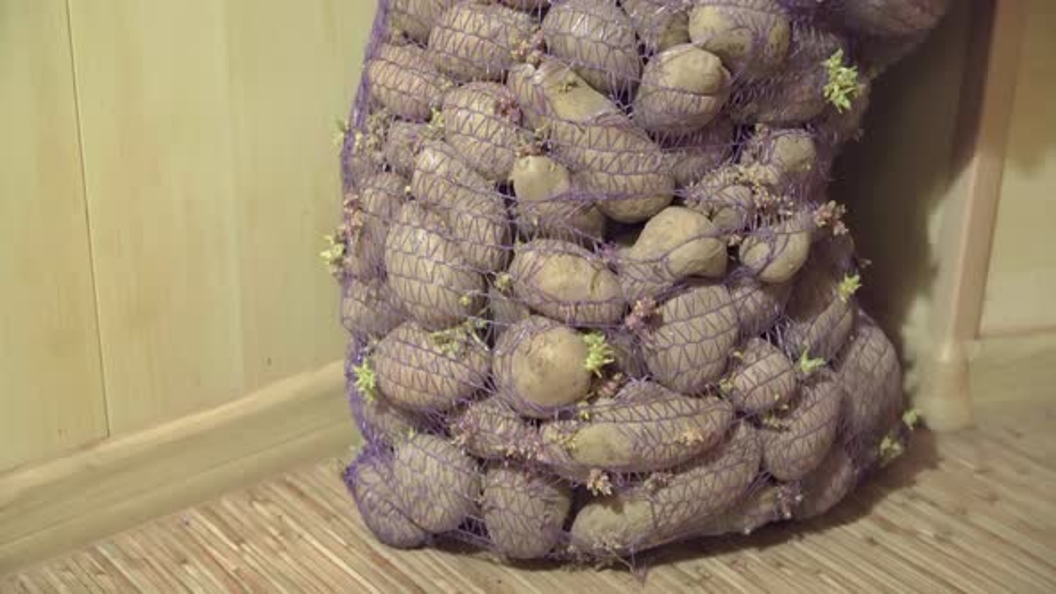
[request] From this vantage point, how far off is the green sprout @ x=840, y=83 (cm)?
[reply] ~125.7 cm
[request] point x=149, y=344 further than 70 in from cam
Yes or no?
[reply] no
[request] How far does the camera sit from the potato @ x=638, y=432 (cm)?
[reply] ~121.7 cm
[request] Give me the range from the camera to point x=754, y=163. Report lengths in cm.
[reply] ~125.0 cm
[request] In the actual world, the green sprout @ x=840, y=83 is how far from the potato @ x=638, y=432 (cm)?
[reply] ~26.0 cm
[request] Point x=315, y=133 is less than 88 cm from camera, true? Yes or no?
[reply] no
